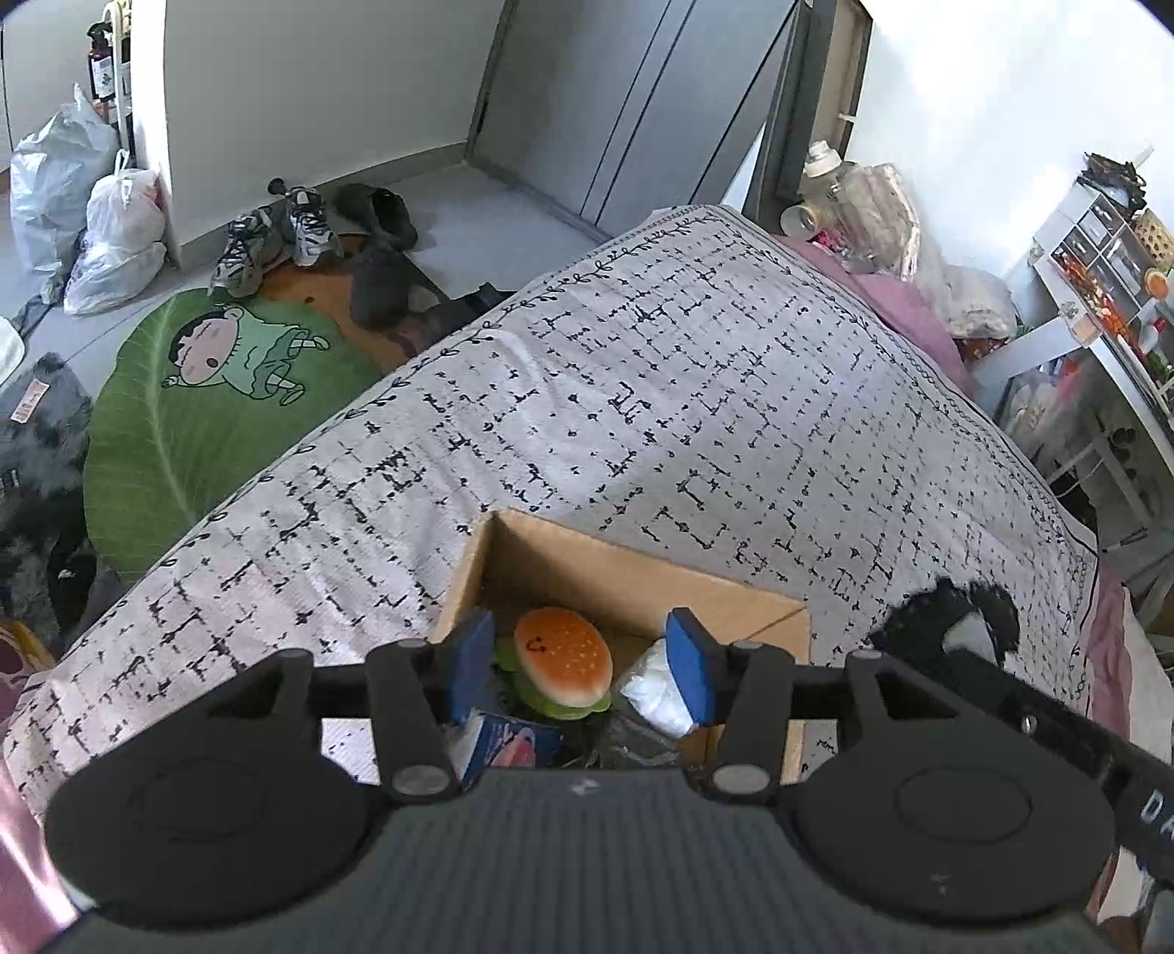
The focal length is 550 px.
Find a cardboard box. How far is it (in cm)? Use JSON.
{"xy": [519, 561], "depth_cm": 25.4}
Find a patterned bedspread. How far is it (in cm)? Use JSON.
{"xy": [687, 395], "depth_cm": 42.8}
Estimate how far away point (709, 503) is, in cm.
37.8
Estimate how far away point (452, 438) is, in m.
0.34
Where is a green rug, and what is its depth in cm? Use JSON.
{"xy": [210, 389], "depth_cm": 80.0}
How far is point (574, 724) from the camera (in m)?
0.25
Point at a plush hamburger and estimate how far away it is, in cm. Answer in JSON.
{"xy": [560, 657], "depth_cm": 25.0}
